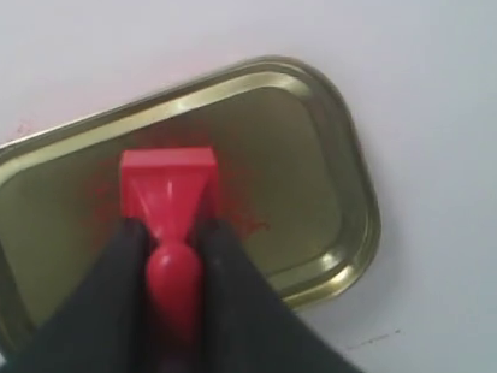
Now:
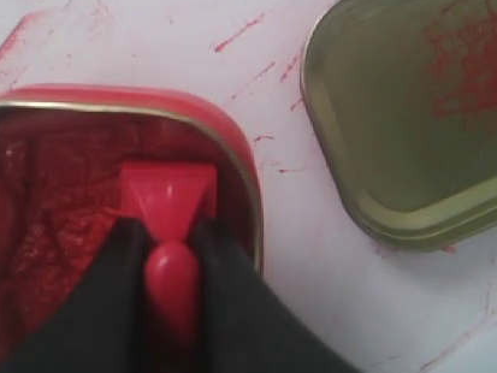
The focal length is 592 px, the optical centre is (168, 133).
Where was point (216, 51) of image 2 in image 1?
out of view
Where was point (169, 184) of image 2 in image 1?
moved
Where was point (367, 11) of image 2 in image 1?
[32, 158]
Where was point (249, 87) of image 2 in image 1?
out of view
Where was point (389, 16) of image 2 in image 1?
[53, 163]
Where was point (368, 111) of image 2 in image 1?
[34, 249]
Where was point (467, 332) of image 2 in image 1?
out of view
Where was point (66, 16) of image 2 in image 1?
out of view
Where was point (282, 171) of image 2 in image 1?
out of view
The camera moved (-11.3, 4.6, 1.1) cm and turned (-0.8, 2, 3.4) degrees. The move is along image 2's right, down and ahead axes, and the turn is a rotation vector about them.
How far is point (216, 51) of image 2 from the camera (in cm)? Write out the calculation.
Same point in image 1: out of view, so can't triangulate
Depth by eye: about 18.4 cm
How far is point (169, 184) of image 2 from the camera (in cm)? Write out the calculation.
Same point in image 1: it moved, so can't triangulate
Depth by eye: about 11.7 cm
